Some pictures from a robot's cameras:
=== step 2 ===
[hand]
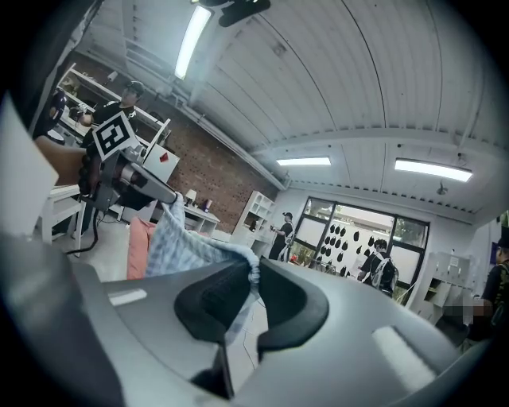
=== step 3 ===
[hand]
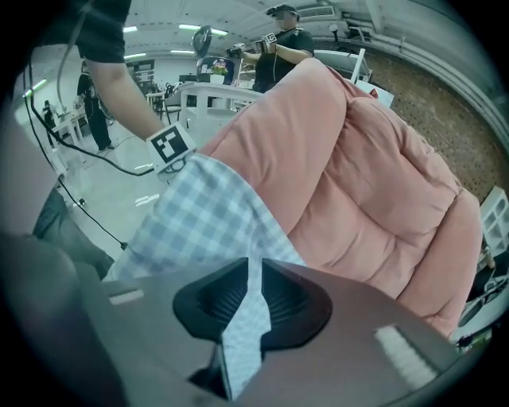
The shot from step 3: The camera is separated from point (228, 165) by 12 centimetres.
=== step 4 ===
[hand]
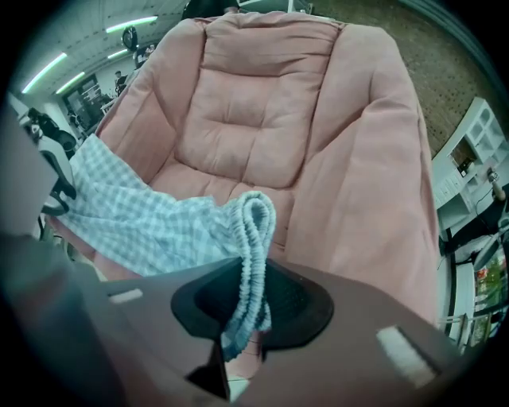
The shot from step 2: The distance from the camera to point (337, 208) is 320 centimetres.
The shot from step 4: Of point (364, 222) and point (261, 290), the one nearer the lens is point (364, 222).
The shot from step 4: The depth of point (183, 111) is 27 centimetres.
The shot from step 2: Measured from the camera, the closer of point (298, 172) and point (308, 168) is point (308, 168).
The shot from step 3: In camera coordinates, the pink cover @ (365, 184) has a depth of 18 centimetres.
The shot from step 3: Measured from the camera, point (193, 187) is 11 centimetres away.
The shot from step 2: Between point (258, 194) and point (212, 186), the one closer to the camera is point (212, 186).
